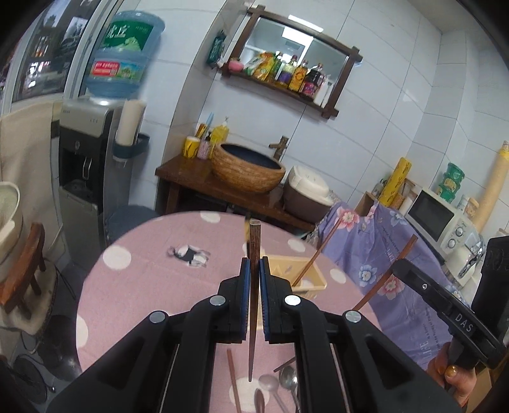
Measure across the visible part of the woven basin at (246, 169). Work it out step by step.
Actual size ≈ 33.7 cm
Opposite edges: (212, 155), (278, 184)
Size in the image = √((278 − 212)² + (184 − 155)²) = 72 px
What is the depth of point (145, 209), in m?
0.913
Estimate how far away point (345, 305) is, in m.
0.496
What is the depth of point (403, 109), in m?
0.966
